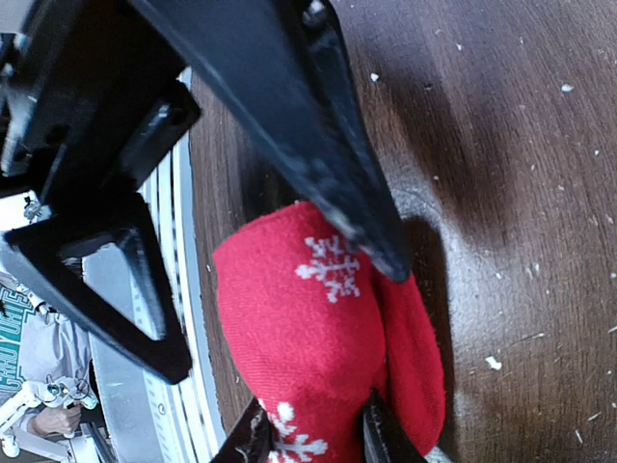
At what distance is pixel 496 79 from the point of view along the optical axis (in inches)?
2.67

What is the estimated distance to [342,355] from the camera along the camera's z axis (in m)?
0.06

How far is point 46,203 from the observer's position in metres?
0.09

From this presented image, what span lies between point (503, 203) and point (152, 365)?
0.362 feet

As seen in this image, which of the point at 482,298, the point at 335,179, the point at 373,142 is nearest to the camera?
the point at 335,179

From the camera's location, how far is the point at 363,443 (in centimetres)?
7.3

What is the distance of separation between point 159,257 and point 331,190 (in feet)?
0.29

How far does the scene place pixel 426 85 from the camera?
82mm

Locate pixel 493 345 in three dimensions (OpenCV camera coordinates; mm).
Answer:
(45, 29, 69)

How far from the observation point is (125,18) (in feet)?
0.17

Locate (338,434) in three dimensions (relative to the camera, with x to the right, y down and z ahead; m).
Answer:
(0.006, 0.047, 0.065)

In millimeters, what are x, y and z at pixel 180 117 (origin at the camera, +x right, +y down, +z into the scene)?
(-44, -37, 100)

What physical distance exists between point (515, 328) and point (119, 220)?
13.3cm

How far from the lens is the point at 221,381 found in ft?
0.53

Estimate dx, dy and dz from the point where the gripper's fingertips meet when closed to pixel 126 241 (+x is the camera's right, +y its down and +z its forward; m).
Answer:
(-0.074, -0.050, 0.022)

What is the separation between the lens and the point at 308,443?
6.3 cm

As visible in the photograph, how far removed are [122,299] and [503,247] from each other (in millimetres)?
327

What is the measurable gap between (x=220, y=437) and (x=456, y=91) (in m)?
0.21

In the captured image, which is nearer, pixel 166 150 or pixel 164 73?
pixel 164 73

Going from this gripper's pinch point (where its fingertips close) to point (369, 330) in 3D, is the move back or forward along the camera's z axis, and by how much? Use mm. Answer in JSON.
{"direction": "back", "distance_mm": 24}

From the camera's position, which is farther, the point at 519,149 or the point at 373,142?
the point at 373,142

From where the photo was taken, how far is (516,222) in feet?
0.22

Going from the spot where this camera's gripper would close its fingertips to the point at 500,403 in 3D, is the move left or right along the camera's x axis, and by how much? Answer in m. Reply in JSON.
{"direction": "right", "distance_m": 0.046}

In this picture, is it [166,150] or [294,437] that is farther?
[166,150]

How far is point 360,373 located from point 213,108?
0.16 metres

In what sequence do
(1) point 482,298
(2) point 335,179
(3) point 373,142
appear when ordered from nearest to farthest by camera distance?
(2) point 335,179
(1) point 482,298
(3) point 373,142

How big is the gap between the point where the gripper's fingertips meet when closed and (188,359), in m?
0.05
